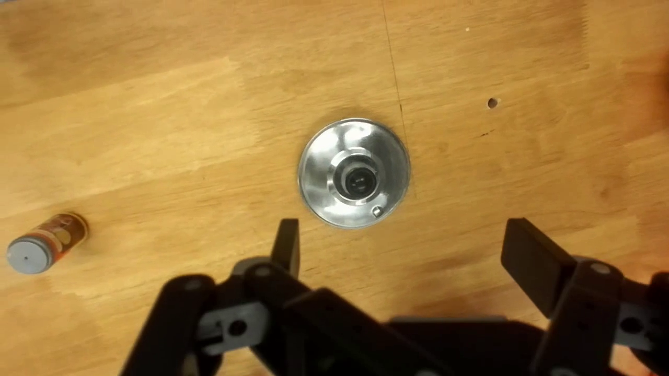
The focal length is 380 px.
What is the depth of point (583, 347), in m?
0.08
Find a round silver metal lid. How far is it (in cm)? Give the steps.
Location: (354, 162)
Opposite edges: (314, 212), (393, 133)
Apparent size = sqrt((393 - 314)^2 + (212 - 133)^2) = 112 px
Actual size: about 9.0 cm
Distance from the camera = focal length * actual size / apparent size = 380 * 9.0 / 112 = 30.5 cm
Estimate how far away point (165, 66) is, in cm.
28.4
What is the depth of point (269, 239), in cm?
33.1
